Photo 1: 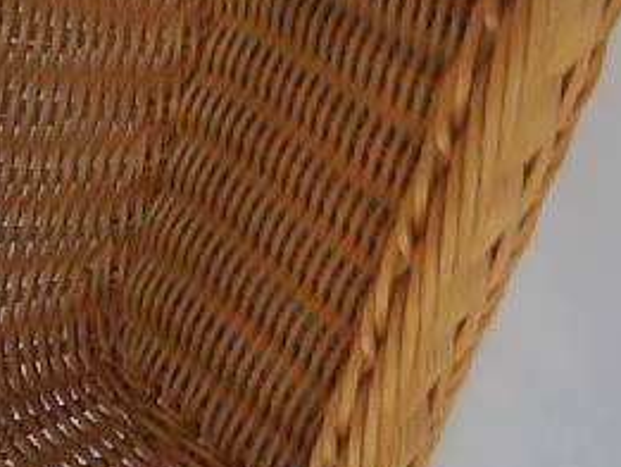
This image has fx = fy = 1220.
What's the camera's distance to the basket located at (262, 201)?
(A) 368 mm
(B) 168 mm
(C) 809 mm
(A) 368 mm
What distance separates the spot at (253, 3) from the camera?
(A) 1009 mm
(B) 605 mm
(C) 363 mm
(C) 363 mm
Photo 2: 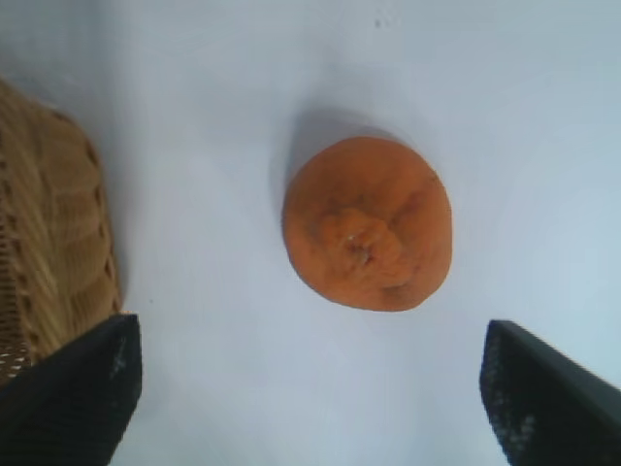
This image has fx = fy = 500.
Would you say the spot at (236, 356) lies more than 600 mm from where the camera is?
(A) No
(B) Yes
(A) No
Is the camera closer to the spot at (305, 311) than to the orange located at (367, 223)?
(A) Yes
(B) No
(B) No
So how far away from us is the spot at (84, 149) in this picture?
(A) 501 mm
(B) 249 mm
(B) 249 mm
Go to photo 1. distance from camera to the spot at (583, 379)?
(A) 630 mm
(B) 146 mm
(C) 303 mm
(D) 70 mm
(C) 303 mm
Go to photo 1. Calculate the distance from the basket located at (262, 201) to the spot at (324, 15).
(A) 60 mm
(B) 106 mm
(A) 60 mm
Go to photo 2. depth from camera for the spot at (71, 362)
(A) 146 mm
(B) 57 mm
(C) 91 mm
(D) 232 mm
(C) 91 mm
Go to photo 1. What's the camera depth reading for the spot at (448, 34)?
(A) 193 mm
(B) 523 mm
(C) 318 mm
(C) 318 mm
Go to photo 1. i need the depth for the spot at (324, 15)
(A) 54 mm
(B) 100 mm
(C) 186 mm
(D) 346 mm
(D) 346 mm
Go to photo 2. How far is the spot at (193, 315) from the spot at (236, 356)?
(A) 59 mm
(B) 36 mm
(B) 36 mm
